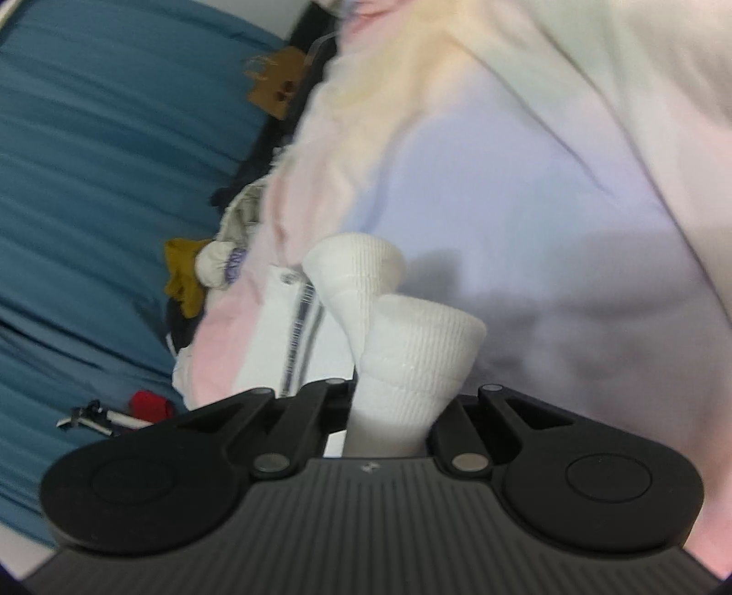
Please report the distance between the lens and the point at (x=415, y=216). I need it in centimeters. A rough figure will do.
Maybe 21 centimeters.
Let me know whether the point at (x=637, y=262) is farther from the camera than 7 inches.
No
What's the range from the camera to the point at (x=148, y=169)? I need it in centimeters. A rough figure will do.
123 centimeters, roughly.
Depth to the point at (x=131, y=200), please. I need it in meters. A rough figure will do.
1.21 meters.
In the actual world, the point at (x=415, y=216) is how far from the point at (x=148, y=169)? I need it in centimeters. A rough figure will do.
Close to 154 centimeters.
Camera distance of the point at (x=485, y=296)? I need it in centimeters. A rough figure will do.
The camera is 16 centimeters from the point at (x=485, y=296).
